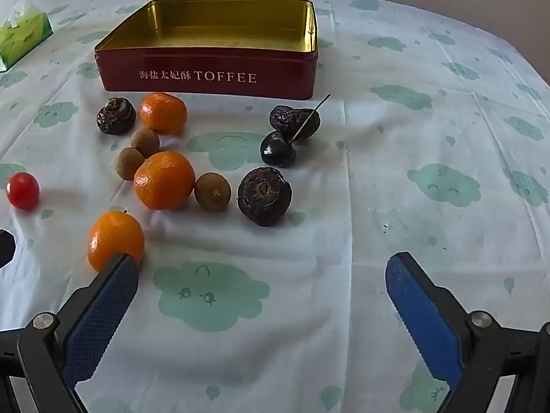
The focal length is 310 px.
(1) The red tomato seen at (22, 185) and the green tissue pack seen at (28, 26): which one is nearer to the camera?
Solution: the red tomato
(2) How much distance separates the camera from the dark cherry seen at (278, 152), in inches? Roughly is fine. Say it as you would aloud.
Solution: nine inches
